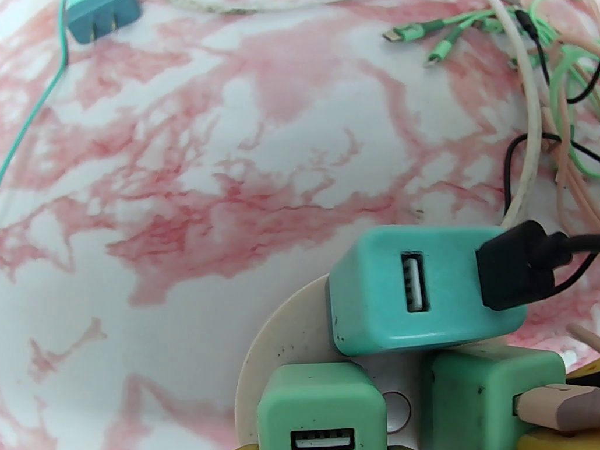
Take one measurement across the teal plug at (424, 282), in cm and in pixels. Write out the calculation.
Actual span ≈ 2.5 cm
Edge pixels: (418, 226), (431, 347)
Span in pixels = sqrt((431 - 418)^2 + (347 - 226)^2) = 122 px
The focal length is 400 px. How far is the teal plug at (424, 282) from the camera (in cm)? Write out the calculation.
Depth = focal length * actual span / span in pixels = 400 * 2.5 / 122 = 8.2 cm
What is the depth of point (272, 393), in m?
0.072
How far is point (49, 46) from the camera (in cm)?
15.9
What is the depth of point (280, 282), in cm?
15.5
